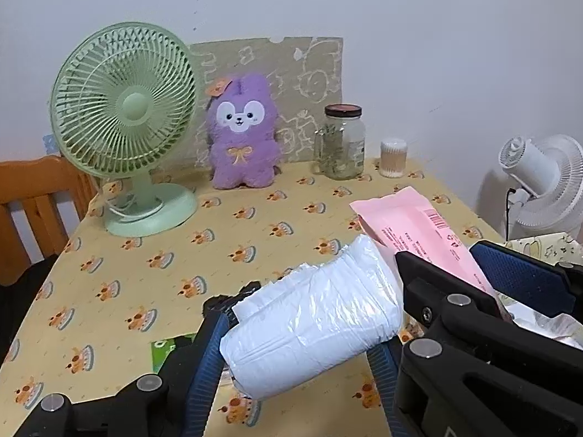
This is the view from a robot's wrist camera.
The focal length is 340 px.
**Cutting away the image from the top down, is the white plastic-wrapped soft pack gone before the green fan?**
no

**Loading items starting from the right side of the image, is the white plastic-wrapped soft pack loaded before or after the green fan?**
before

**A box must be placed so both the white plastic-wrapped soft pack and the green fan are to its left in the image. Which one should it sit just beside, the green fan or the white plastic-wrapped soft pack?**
the white plastic-wrapped soft pack

